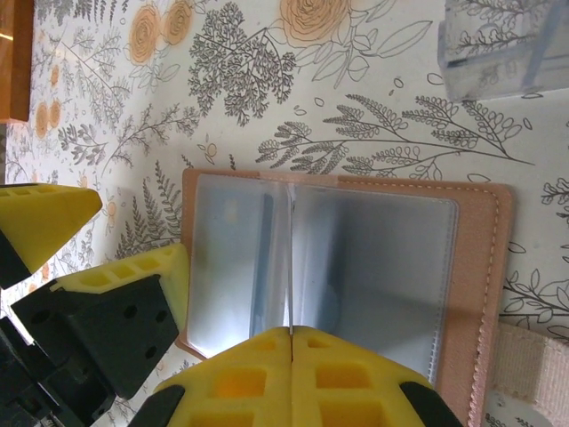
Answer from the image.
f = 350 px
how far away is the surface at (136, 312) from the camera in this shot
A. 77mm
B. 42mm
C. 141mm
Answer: C
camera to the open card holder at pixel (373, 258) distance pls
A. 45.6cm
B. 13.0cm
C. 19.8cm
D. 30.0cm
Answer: B
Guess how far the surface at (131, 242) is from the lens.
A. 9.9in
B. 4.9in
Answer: A
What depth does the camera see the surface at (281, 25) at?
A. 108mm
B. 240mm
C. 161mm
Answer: C
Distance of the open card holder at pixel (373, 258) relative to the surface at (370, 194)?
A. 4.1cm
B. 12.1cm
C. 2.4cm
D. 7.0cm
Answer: C
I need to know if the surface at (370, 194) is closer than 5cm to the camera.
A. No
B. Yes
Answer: A
